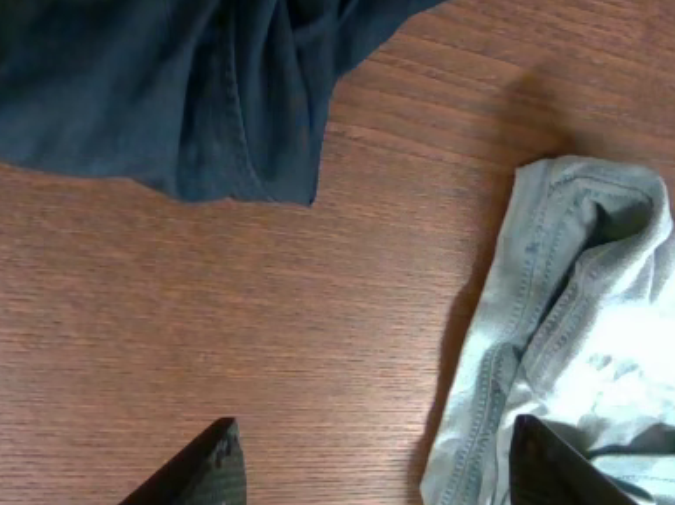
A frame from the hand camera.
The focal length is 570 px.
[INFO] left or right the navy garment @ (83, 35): Left.
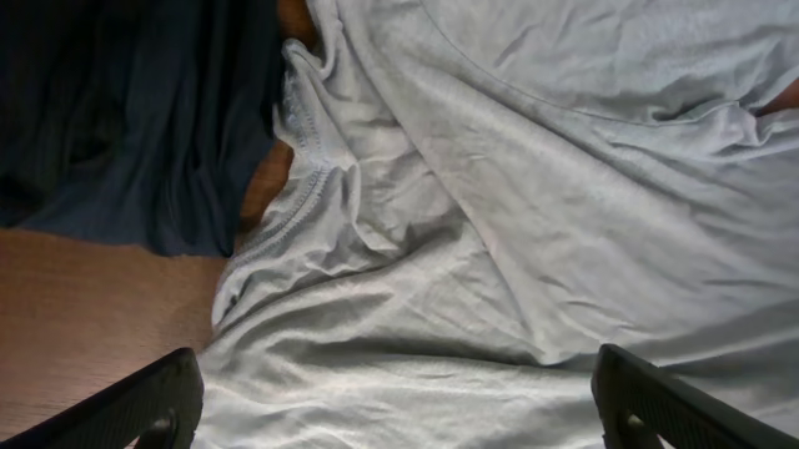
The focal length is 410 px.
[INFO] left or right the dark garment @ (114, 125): Left.
